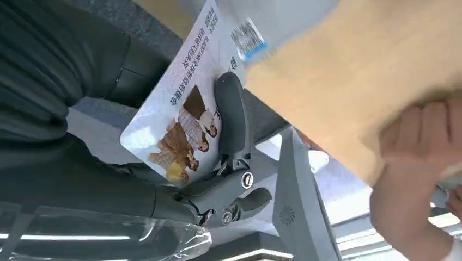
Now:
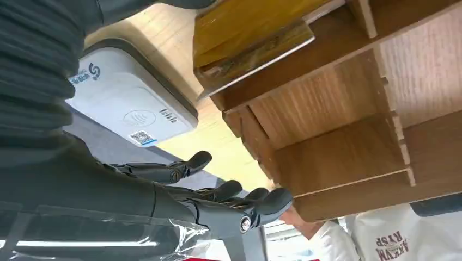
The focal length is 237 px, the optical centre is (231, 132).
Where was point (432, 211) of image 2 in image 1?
out of view
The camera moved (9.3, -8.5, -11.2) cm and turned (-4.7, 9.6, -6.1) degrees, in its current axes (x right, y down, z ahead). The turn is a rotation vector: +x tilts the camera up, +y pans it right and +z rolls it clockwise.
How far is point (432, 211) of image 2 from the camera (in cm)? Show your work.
In image 1: out of view, so can't triangulate
Depth: about 32.6 cm
